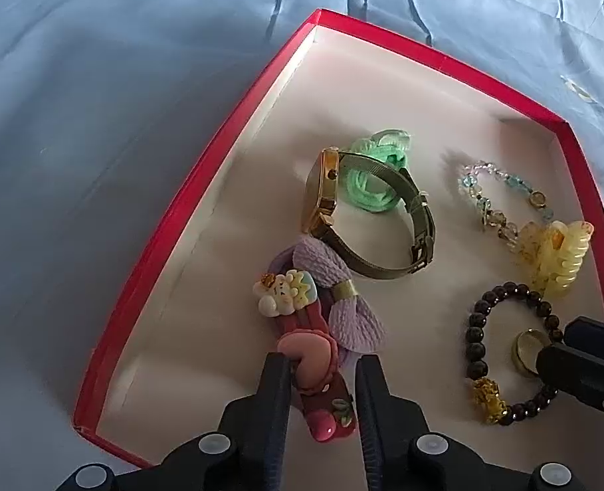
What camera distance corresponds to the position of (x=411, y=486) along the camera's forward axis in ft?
0.218

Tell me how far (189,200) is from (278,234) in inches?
1.62

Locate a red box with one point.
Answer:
(155,251)

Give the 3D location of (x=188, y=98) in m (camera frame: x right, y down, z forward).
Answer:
(-0.065, -0.084, 0.218)

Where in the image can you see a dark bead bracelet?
(480, 350)

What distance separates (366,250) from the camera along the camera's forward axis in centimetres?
16.9

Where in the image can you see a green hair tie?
(374, 181)

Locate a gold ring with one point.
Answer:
[527,350]

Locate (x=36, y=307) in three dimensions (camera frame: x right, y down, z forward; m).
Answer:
(-0.100, 0.022, 0.129)

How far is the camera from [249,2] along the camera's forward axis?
327 millimetres

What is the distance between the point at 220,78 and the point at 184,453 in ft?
0.720

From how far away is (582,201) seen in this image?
0.218m

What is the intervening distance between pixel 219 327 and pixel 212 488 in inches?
2.78

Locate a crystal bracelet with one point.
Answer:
(493, 197)

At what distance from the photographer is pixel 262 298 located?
0.134 metres

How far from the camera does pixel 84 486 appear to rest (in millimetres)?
60

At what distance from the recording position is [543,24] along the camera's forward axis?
374 mm

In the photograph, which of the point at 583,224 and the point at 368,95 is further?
the point at 368,95

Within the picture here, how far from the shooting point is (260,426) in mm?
84

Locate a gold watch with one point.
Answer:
(333, 197)

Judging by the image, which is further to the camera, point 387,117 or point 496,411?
point 387,117

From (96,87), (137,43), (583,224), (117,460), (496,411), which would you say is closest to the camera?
(117,460)

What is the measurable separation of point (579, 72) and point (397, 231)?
0.390 meters
